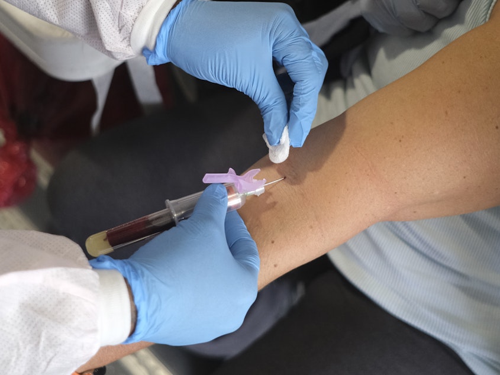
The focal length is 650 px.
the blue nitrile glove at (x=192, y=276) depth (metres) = 0.46
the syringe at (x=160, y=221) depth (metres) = 0.51
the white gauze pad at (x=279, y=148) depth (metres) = 0.51
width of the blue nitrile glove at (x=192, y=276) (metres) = 0.09
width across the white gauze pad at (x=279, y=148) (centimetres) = 2
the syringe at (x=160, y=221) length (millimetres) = 162
